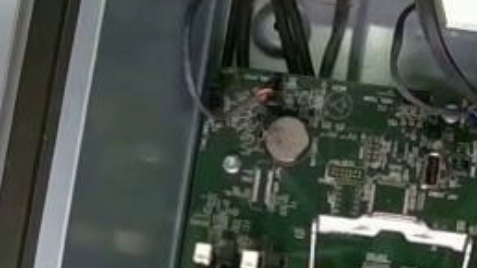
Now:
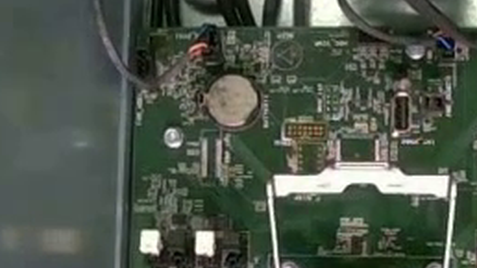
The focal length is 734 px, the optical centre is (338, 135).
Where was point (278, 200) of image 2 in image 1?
[319, 235]
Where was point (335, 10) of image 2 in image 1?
[385, 71]
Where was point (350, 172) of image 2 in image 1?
[383, 220]
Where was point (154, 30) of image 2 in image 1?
[225, 68]
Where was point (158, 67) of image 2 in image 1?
[226, 102]
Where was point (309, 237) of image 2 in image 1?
[338, 265]
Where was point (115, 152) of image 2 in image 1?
[181, 172]
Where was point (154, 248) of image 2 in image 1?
[205, 259]
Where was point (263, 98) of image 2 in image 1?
[313, 140]
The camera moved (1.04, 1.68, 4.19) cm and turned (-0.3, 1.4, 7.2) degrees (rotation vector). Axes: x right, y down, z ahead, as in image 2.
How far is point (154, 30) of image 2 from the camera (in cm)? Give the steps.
Match in image 1: (225, 68)
Lens distortion: small
Corrected for the turn = (225, 68) rotated by (0.3, -1.4, -7.2) degrees = (199, 80)
Disparity in y = 80 − 30 = 50 px
Pixels from centre = 80 − 135 = -55 px
Depth = (focal length × move down − pixels from centre × move ahead) / disparity = (734 × 1.68 − (-55) × 4.19) / 50 = (1233.12 − (-230.45)) / 50 = 1463.57 / 50 = 29.3 cm
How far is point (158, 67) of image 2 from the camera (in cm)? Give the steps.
Match in image 1: (226, 102)
Lens distortion: small
Corrected for the turn = (226, 102) rotated by (0.3, -1.4, -7.2) degrees = (204, 114)
Disparity in y = 114 − 67 = 47 px
Pixels from centre = 114 − 135 = -21 px
Depth = (focal length × move down − pixels from centre × move ahead) / disparity = (734 × 1.68 − (-21) × 4.19) / 47 = (1233.12 − (-87.99)) / 47 = 1321.11 / 47 = 28.1 cm
